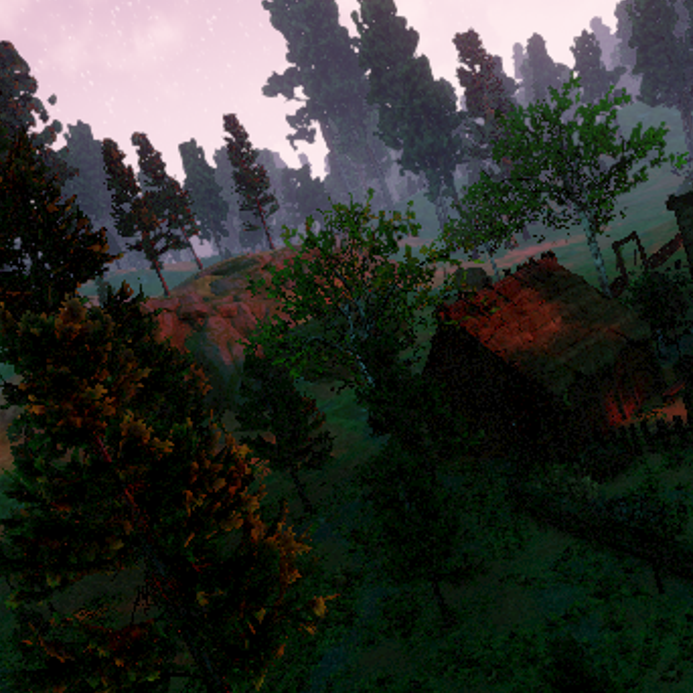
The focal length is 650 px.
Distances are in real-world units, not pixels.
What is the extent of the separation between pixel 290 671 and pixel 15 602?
43.3ft

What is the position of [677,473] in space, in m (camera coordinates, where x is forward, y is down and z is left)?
(24.81, 4.77, -12.27)

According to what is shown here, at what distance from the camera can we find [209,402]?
54.8 meters

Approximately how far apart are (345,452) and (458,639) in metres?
22.4

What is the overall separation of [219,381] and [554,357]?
33179 millimetres

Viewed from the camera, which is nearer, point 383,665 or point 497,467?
point 383,665

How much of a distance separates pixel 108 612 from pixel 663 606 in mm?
26431

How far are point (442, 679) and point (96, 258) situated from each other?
768 inches

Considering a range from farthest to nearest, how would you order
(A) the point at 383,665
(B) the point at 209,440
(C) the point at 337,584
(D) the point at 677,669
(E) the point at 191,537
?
(C) the point at 337,584, (A) the point at 383,665, (D) the point at 677,669, (B) the point at 209,440, (E) the point at 191,537

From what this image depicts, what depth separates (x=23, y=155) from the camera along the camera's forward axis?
24.5 metres

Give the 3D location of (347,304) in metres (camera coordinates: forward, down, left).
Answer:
(32.82, -2.04, 0.04)

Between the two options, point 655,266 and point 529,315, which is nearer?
point 529,315

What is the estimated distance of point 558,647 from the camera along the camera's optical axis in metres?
13.2

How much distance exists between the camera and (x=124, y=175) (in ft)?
210

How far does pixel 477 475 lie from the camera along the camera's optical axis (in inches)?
1222

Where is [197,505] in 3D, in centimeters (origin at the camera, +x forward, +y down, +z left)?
(1427, 359, 337)

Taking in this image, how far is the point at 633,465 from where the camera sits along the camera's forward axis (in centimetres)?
2662

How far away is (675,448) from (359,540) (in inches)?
535

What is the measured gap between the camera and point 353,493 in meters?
34.5

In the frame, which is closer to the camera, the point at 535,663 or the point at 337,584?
the point at 535,663

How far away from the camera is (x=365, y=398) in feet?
84.4

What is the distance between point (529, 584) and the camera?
21272 mm

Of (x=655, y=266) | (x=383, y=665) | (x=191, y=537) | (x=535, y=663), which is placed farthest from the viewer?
(x=655, y=266)
